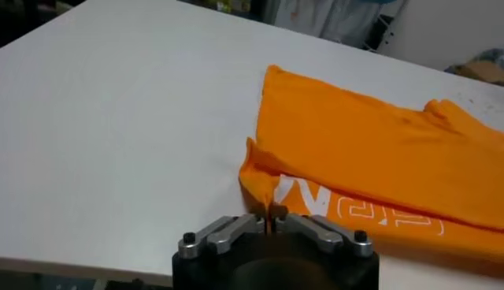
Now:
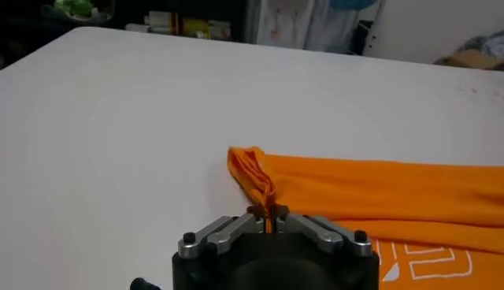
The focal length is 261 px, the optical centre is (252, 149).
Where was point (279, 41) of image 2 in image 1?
[297, 24]
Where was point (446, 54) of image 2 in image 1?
[461, 62]
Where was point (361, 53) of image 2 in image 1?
[377, 48]
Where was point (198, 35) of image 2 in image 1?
[217, 6]
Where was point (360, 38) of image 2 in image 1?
[378, 33]
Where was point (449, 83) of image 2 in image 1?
[449, 91]
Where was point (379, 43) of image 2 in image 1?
[395, 41]
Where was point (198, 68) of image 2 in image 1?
[223, 42]
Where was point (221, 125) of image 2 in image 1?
[241, 97]
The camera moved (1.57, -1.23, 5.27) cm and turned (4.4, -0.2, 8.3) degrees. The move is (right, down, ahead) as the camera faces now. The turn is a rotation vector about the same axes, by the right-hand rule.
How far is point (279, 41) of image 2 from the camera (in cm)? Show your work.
In image 1: (297, 24)
Lens distortion: small
With the camera's turn undone = (297, 24) rotated by (-4.4, 0.2, -8.3) degrees = (280, 43)
Parallax in y = 43 - 41 = 2 px, too small to triangulate
Depth by eye: about 154.9 cm
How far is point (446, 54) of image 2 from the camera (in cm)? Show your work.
In image 1: (461, 62)
Lens distortion: small
With the camera's turn undone = (461, 62) rotated by (-4.4, 0.2, -8.3) degrees = (444, 55)
Parallax in x = 444 - 446 = -2 px, too small to triangulate
Depth by eye: about 204.3 cm
